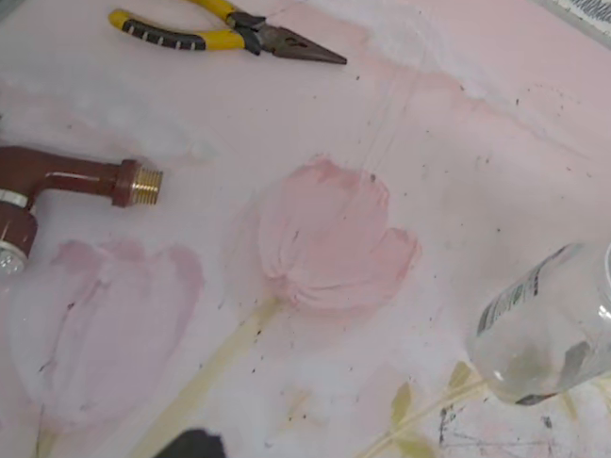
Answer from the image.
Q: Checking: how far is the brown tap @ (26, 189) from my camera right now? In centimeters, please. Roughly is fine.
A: 42
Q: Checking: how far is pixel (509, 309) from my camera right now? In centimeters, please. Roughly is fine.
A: 40
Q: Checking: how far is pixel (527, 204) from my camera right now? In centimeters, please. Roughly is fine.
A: 52
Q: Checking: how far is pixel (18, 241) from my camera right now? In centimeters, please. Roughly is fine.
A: 40
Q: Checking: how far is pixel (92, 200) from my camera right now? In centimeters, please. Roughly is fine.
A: 45
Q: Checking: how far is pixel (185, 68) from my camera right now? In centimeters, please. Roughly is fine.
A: 50
